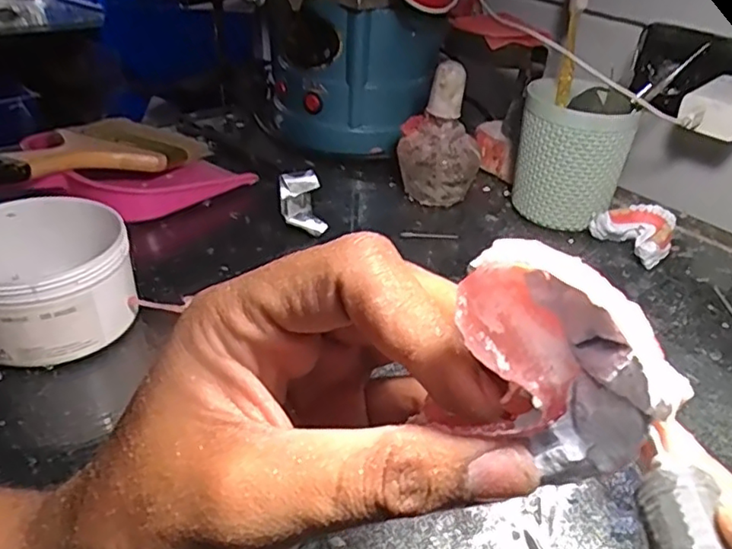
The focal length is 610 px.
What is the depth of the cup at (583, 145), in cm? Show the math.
Edge pixels: (585, 111), (543, 227)
Real span ≈ 10.8 cm
Apparent span = √((585 − 543)² + (227 − 111)²) = 123 px
Distance = focal length × real span ÷ apparent span = 610 × 10.8 ÷ 123 = 53.6 cm
